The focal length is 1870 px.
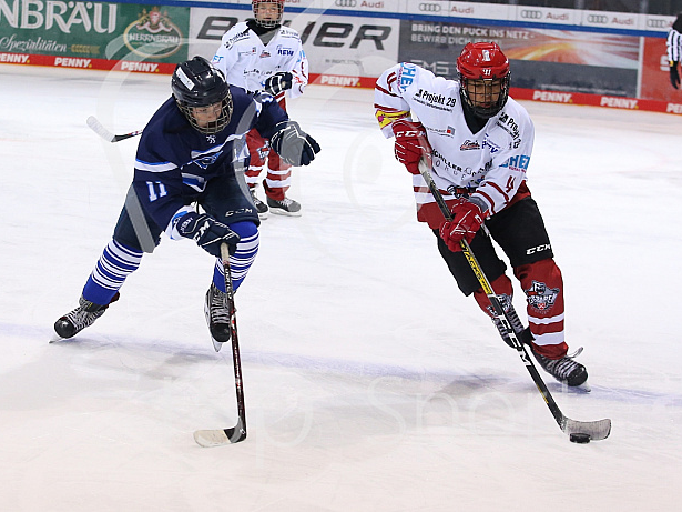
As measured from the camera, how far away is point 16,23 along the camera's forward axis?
24.3 m

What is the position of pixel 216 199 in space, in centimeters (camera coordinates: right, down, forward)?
(-41, -19, 621)

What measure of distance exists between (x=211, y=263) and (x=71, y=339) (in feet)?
7.00

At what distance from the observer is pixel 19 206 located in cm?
1007

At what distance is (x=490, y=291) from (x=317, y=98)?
15912 millimetres

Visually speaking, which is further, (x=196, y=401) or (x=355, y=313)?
(x=355, y=313)

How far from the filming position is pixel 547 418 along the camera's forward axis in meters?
5.49

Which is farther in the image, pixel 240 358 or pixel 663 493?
pixel 240 358

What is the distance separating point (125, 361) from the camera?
6075 millimetres

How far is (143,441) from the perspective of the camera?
15.9ft

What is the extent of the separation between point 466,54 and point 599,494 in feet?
5.81

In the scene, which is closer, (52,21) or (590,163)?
(590,163)

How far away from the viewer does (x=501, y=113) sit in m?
6.01

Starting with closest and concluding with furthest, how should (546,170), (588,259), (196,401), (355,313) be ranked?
(196,401), (355,313), (588,259), (546,170)

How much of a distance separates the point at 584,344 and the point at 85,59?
18389mm

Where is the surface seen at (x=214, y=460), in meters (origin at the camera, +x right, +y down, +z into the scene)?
(-0.32, 0.51, 4.68)

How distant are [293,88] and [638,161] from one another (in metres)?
5.11

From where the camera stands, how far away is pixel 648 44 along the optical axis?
22.6 metres

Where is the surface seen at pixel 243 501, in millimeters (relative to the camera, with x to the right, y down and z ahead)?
(-222, 558, 4258)

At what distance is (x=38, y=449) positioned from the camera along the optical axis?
4.70 meters

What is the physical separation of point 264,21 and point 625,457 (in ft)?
21.3

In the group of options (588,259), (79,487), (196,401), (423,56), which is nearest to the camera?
(79,487)

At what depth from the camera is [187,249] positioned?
29.5ft
